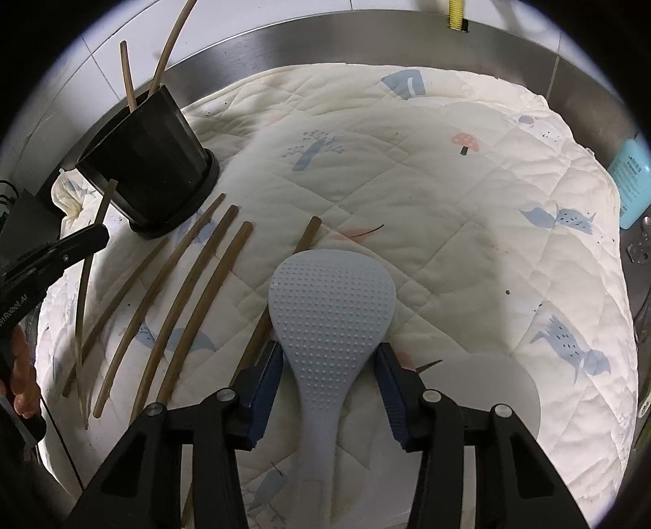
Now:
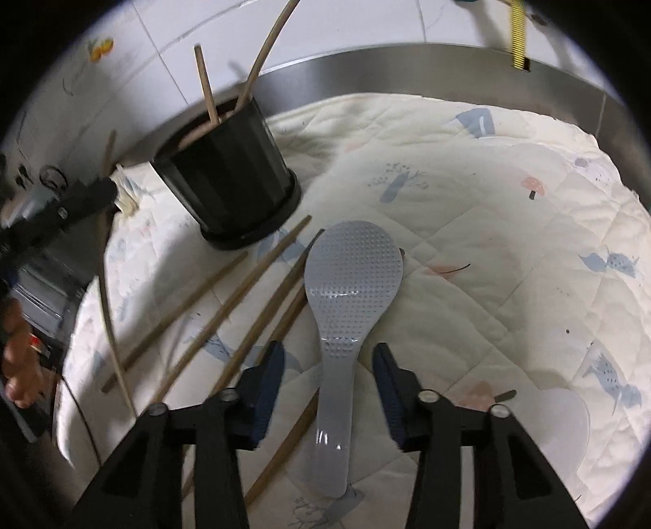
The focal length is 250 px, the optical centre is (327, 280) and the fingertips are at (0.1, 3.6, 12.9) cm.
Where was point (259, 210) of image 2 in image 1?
[178, 196]
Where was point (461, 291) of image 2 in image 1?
[375, 254]
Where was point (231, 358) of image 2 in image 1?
[155, 343]
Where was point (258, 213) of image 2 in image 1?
[177, 199]
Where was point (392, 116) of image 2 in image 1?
[313, 86]
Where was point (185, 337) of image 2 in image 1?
[120, 329]
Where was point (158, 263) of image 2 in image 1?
[98, 261]
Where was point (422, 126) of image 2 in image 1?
[344, 92]
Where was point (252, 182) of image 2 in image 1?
[165, 170]
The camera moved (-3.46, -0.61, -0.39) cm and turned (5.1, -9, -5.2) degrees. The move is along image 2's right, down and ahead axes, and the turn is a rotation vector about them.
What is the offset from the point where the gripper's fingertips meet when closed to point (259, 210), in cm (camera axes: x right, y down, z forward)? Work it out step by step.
Same point in image 1: (178, 196)
Lens distortion: too large to triangulate
Depth ≈ 20.0 cm
Right of the camera ≈ -5.7 cm
Down from the camera ≈ -6.0 cm
Offset = (right, down, depth) - fingertips = (-5.7, -6.0, 20.0) - (0.1, 3.6, 12.9) = (-5.8, -9.6, 7.1) cm
Would closing now pinch that exact spot? no
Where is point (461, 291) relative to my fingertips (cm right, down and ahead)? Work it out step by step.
Same point in image 1: (375, 254)
Lens distortion: too large to triangulate
Depth ≈ 14.3 cm
Right of the camera ≈ 8.5 cm
Down from the camera ≈ 0.7 cm
Offset = (right, down, depth) - fingertips = (8.5, 0.7, 14.3) - (0.1, 3.6, 12.9) = (8.4, -2.9, 1.4) cm
Would closing now pinch that exact spot? no
